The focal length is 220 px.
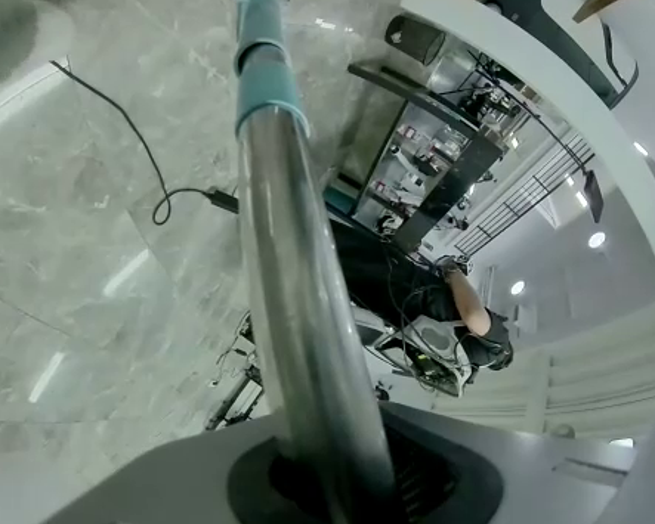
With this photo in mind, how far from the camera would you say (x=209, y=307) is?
1.381 metres

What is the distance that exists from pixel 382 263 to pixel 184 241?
0.813 m

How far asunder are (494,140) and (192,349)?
2238 millimetres

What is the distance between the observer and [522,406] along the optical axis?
5.034 ft

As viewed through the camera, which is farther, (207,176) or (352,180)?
(352,180)

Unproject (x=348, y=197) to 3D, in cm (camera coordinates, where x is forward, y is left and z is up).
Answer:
(196.4, -17.5, 58.0)

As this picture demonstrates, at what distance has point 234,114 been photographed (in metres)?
0.706

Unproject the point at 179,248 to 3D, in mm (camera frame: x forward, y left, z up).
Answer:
(866, 614, 69)

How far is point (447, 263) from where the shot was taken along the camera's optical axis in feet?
3.099

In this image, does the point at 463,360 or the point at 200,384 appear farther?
the point at 200,384

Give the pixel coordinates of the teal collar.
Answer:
(268, 65)

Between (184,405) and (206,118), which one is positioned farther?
(184,405)

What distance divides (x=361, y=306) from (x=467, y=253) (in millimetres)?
8910

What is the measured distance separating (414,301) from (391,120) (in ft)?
4.756

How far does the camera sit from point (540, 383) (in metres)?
1.518

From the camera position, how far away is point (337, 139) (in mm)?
1536

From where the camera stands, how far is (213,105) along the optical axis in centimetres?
61.1

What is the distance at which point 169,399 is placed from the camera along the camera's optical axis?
141.9 centimetres
